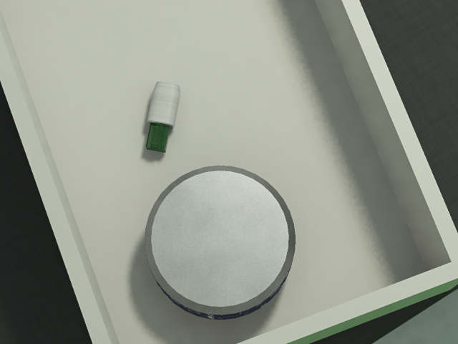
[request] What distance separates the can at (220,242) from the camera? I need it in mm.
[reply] 701
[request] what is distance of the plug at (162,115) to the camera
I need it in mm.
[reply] 740
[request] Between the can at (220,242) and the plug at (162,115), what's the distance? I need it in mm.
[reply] 89
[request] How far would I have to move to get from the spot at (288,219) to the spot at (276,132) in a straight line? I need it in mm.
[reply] 68
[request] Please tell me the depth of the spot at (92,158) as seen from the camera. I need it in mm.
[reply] 748
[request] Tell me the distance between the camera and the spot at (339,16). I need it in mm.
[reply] 714
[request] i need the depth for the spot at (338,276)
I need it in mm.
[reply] 732
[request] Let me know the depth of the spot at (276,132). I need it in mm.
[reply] 751
